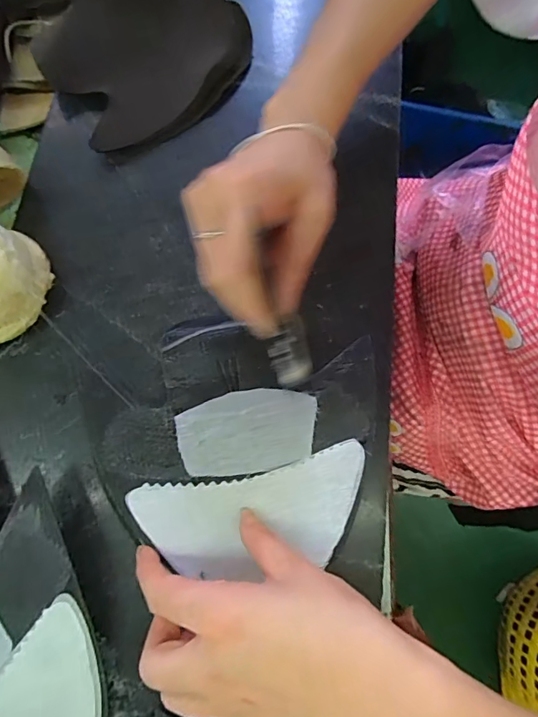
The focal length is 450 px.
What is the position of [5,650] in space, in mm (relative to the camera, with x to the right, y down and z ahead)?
(-144, 157, 266)

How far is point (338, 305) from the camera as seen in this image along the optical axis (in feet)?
1.110

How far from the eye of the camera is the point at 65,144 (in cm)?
35.6

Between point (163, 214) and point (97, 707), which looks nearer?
point (97, 707)

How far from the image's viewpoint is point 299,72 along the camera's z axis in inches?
10.99

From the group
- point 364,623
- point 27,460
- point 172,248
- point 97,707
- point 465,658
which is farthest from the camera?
point 465,658

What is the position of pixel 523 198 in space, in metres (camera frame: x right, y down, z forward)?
(0.125, -0.081, 0.217)

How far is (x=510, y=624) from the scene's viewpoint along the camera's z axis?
962mm

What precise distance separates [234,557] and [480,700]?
142 mm

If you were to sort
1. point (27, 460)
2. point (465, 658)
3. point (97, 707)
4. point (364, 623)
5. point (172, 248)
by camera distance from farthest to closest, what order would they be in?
point (465, 658), point (172, 248), point (27, 460), point (97, 707), point (364, 623)

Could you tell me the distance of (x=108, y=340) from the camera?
323 mm

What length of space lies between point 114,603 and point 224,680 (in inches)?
4.16

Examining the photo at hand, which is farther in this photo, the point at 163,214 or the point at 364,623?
the point at 163,214

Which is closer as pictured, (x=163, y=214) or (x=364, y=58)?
(x=364, y=58)

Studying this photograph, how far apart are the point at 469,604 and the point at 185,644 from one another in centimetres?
97.4

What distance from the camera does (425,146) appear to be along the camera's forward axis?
0.810 meters

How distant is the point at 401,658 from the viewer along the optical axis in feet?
0.654

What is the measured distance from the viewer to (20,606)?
26.6 cm

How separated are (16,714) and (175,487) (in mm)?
142

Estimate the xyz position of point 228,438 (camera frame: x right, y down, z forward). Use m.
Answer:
(-0.027, 0.050, 0.308)

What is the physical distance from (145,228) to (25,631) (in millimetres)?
265

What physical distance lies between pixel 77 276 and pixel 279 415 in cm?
18.1

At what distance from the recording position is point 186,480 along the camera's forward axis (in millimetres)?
302
